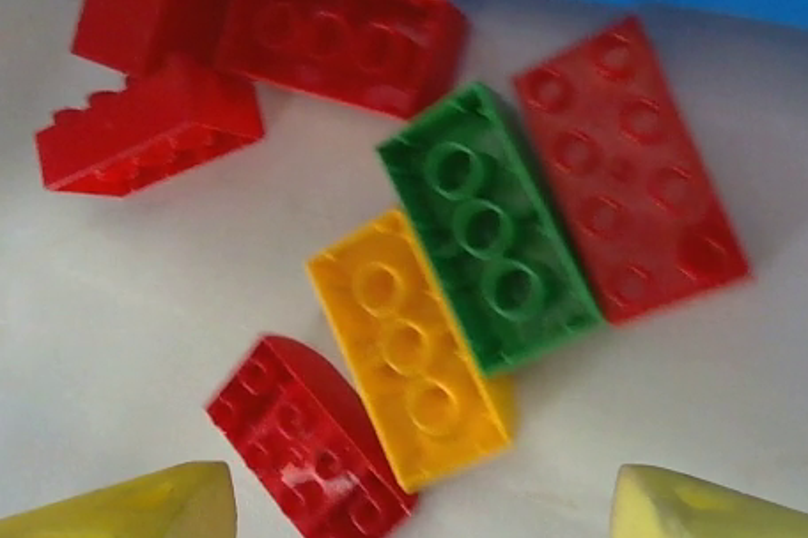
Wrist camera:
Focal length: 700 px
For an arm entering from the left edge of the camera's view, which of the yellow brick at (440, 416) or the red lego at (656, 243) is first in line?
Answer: the yellow brick
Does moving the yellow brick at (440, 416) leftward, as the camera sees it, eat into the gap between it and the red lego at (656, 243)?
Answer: no
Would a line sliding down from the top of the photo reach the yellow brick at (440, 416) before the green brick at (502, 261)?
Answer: no
